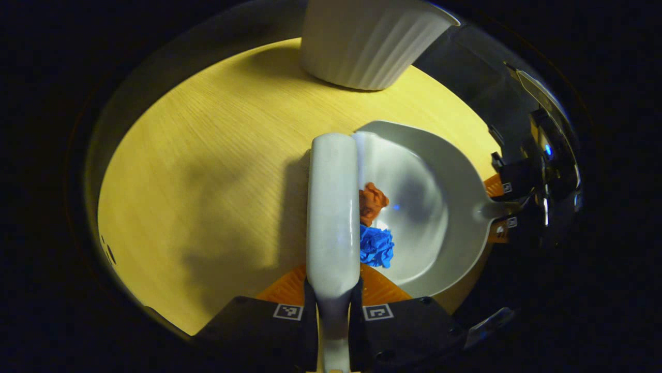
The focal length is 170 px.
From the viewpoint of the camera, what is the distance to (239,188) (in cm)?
15.9

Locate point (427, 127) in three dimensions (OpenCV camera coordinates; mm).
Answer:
(153, -111, 212)

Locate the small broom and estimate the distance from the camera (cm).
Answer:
(333, 207), 11.3 cm

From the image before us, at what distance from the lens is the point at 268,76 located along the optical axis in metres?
0.198

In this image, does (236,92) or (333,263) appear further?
(236,92)

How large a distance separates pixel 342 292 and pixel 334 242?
4.1 centimetres

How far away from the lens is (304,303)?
7.4 centimetres

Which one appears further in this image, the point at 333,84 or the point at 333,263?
the point at 333,84

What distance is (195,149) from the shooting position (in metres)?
0.158

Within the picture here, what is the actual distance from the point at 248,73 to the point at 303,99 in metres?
0.143

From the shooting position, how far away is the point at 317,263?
0.099 meters

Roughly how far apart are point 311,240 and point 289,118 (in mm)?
164

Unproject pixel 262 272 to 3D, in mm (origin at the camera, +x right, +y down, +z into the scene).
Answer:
(-72, 99, 144)

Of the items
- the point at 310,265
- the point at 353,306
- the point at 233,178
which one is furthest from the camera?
the point at 233,178

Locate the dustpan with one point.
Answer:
(439, 207)

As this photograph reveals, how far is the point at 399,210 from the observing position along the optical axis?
175 mm

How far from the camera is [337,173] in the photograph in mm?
121

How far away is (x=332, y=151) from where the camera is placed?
127 millimetres

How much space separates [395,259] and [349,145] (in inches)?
5.69
